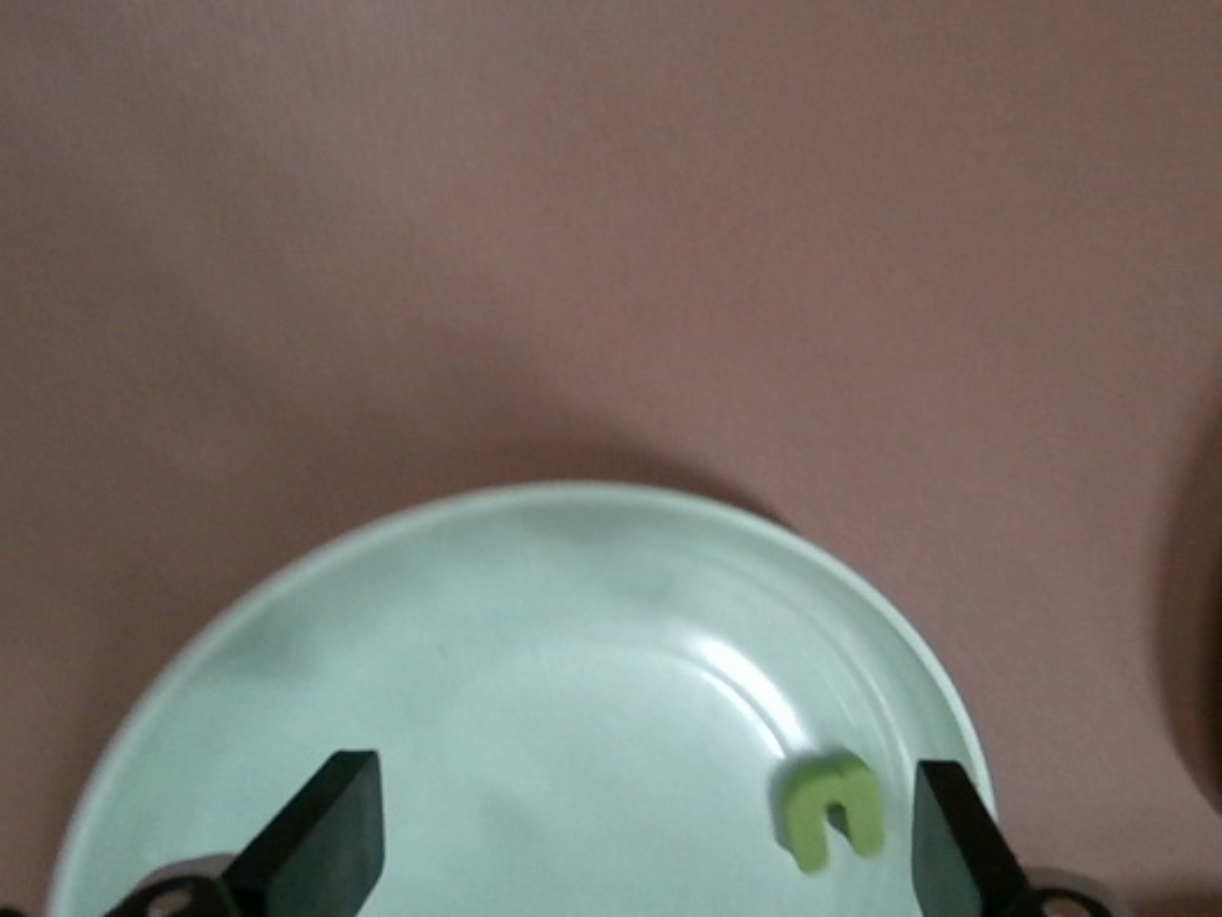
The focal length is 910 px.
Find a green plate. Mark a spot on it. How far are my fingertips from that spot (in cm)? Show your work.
Where the fingertips would meet: pixel (650, 802), depth ≈ 16.4 cm
Green plate: pixel (584, 670), depth ≈ 20.5 cm
Ahead = object depth - fingertip depth = 20.5 - 16.4 = 4.1 cm
Right of the fingertips ≈ -1.7 cm
Down from the fingertips ≈ -1.5 cm
Distance = √(ahead² + right² + down²) = √(4.1² + (-1.7)² + (-1.5)²) = 4.7 cm
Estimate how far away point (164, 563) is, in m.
0.187
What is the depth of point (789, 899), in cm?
22.4
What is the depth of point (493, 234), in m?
0.194
